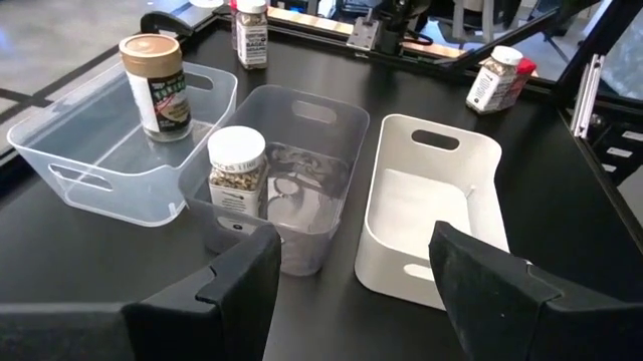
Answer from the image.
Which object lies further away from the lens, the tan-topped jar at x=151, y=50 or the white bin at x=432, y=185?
white bin

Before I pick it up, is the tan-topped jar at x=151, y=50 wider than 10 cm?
no

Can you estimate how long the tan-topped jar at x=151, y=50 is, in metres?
0.126

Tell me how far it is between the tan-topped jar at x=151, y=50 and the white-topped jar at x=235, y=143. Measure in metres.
0.182

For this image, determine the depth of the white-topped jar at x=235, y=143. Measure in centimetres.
26.8

